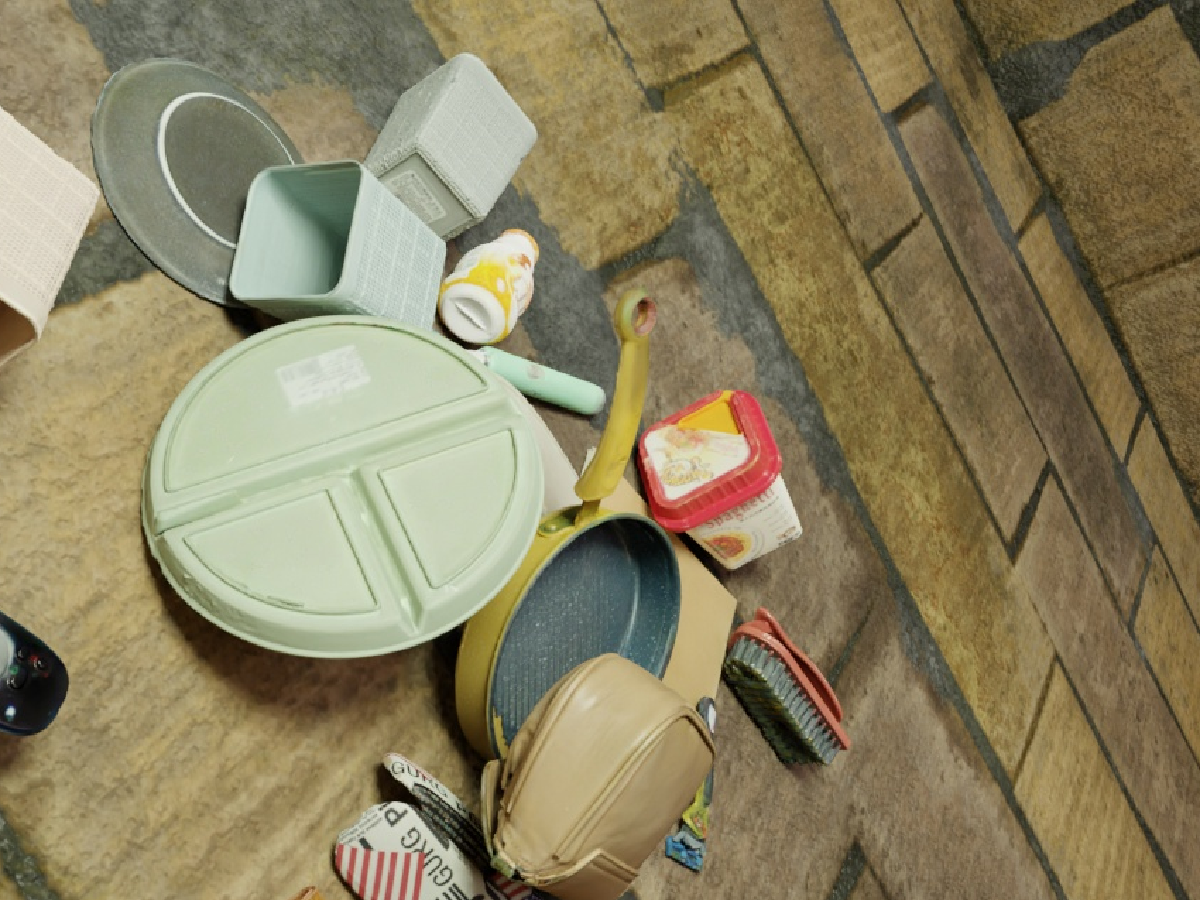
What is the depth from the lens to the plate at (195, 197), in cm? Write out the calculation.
Edge pixels: (222, 78), (145, 256)
Actual size across the view: about 12.6 cm
Apparent size = sqrt((222 - 145)^2 + (256 - 78)^2) = 194 px
Focal length: about 1300 px
Depth = focal length * actual size / apparent size = 1300 * 12.6 / 194 = 84.4 cm
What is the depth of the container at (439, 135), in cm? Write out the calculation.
Edge pixels: (505, 88), (400, 200)
Actual size across the view: about 11.6 cm
Apparent size = sqrt((505 - 400)^2 + (200 - 88)^2) = 154 px
Depth = focal length * actual size / apparent size = 1300 * 11.6 / 154 = 97.9 cm
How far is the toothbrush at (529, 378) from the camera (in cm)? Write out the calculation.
Edge pixels: (469, 351), (606, 402)
Actual size across the view: about 11.2 cm
Apparent size = sqrt((606 - 469)^2 + (402 - 351)^2) = 146 px
Depth = focal length * actual size / apparent size = 1300 * 11.2 / 146 = 99.7 cm
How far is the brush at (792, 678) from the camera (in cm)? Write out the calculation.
Edge pixels: (737, 625), (833, 761)
Actual size across the view: about 14.5 cm
Apparent size = sqrt((833 - 737)^2 + (761 - 625)^2) = 166 px
Depth = focal length * actual size / apparent size = 1300 * 14.5 / 166 = 113.6 cm
